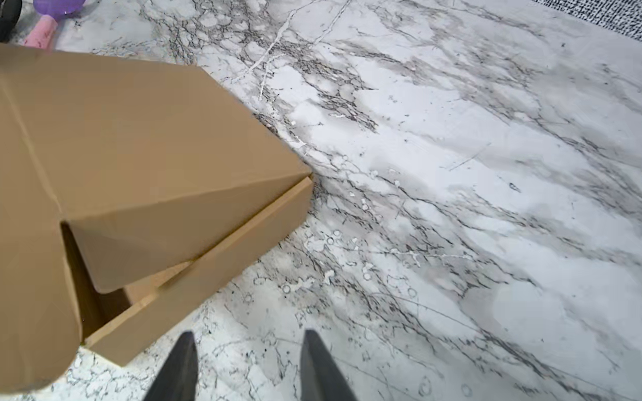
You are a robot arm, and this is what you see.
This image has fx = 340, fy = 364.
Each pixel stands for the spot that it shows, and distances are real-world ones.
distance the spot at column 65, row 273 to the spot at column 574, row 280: 0.301 meters
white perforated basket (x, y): no white perforated basket in view
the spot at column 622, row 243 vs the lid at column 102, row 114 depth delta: 0.132 meters
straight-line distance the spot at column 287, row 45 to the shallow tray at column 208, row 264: 0.284 meters
